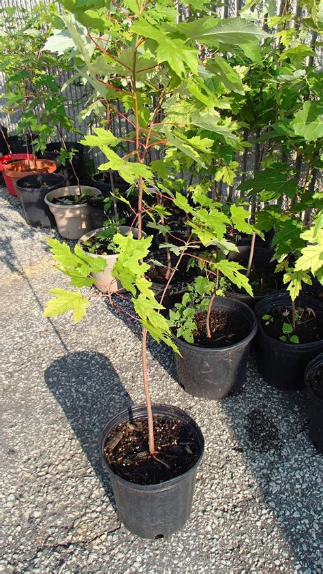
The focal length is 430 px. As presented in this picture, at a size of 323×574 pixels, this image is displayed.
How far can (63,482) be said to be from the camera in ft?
7.22

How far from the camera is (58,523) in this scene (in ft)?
6.64

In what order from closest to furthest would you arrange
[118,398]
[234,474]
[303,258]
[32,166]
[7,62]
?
1. [303,258]
2. [234,474]
3. [118,398]
4. [7,62]
5. [32,166]

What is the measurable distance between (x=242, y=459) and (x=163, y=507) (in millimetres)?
633

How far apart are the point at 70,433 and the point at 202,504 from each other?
33.3 inches

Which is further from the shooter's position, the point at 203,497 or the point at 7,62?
the point at 7,62

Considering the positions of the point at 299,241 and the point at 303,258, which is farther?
the point at 299,241

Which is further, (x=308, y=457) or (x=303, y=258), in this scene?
(x=308, y=457)

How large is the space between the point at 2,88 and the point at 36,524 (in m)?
7.98

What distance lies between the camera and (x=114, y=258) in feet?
11.5

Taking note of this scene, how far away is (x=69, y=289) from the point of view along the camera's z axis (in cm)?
380

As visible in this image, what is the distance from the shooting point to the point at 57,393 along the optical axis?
275 cm

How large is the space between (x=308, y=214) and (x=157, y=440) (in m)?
2.18

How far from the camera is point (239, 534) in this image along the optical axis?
194cm

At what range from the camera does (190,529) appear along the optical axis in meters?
1.97

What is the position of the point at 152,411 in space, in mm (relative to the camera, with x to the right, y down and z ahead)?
(-41, 603, 2078)

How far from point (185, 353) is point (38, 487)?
105 cm

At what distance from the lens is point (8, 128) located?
8.31 metres

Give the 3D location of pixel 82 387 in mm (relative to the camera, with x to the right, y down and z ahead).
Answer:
(-509, 651, 2775)

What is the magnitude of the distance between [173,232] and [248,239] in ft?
2.25

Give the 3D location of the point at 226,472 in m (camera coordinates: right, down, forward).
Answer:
(0.34, 0.96, 2.21)

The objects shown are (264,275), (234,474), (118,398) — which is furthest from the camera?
(264,275)

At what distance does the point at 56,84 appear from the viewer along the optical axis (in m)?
4.14
